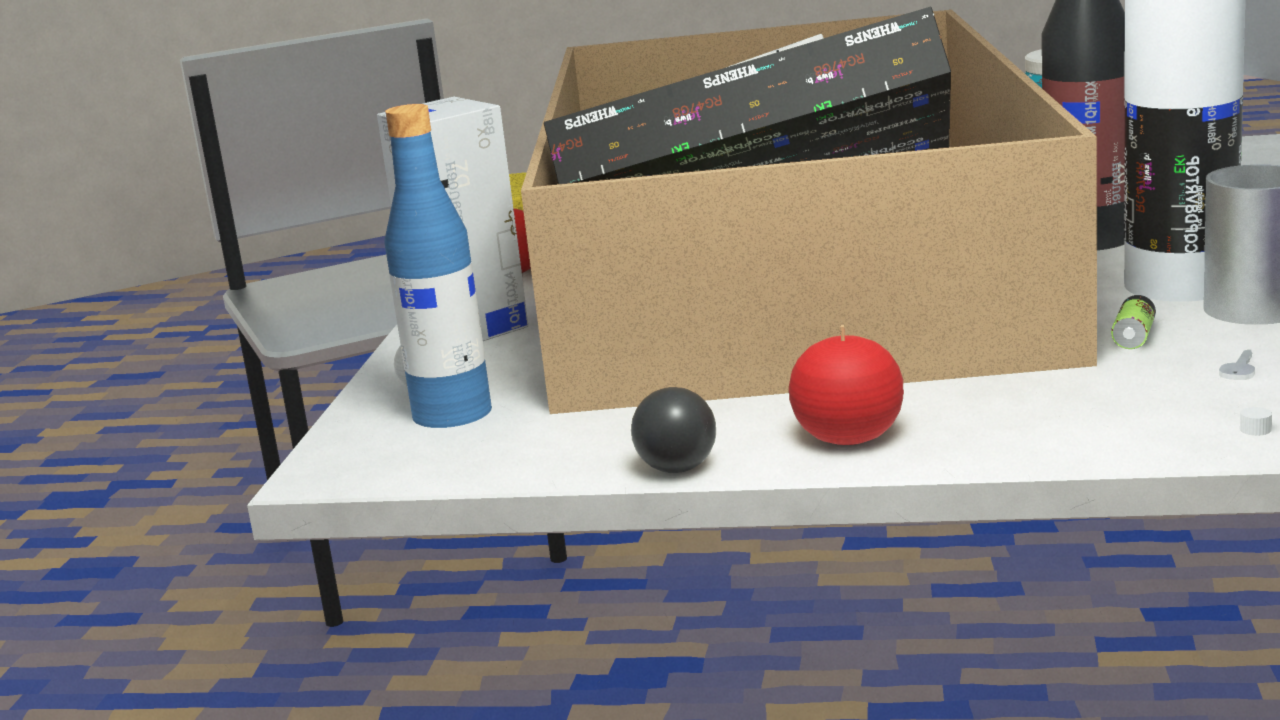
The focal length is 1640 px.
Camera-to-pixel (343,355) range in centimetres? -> approx. 245cm
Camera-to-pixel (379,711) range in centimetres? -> approx. 233cm
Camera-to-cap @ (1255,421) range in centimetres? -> approx. 105cm
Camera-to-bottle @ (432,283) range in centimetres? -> approx. 117cm
